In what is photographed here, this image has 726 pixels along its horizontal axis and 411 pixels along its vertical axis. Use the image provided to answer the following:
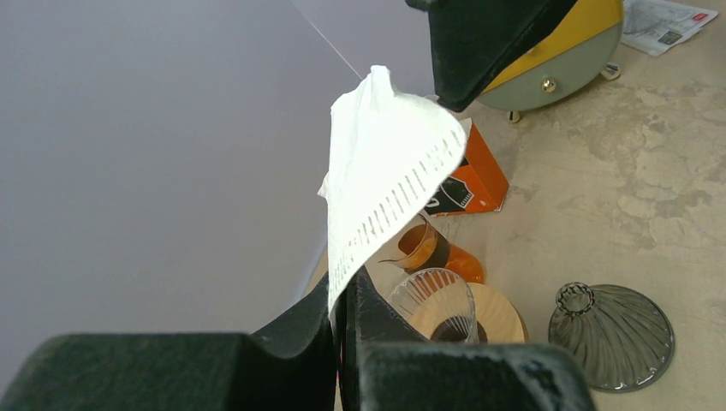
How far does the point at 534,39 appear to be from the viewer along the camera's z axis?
0.149 m

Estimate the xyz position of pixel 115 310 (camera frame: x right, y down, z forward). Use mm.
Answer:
(-408, 163, 586)

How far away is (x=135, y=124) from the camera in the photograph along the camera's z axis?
0.630m

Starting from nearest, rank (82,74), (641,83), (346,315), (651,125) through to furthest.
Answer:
(346,315) → (651,125) → (641,83) → (82,74)

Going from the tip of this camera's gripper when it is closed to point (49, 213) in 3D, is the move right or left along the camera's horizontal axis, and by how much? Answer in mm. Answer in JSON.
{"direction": "left", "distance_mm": 465}

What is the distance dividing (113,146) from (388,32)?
2.057ft

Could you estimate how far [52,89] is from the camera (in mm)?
553

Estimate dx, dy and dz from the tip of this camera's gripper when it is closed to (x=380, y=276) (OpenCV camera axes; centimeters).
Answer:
(2.9, 9.3, 50.1)

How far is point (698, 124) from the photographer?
428mm

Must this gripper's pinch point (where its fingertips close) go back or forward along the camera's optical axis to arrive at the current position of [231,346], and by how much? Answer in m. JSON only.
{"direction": "back", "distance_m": 0.114}

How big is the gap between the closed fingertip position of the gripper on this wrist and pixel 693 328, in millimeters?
356

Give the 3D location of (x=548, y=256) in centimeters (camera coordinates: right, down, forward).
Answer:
(22.5, 5.9, 45.8)

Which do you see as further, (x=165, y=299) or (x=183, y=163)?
(x=183, y=163)

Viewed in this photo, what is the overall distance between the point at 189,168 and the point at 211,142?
0.223 ft

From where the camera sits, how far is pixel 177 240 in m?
0.660

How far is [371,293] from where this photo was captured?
0.115m

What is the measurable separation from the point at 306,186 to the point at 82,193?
42.0cm

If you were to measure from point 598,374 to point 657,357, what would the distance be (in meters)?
0.051

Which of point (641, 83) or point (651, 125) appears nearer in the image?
point (651, 125)

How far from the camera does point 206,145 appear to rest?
2.338 ft

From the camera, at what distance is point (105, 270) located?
58.2cm

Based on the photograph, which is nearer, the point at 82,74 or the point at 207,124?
the point at 82,74

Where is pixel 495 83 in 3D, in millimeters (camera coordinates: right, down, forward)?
(200, -198, 578)

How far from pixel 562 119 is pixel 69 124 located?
770 millimetres

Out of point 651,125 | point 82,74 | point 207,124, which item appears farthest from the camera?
point 207,124

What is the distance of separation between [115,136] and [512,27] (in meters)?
0.670

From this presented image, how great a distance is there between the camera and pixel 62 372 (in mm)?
32
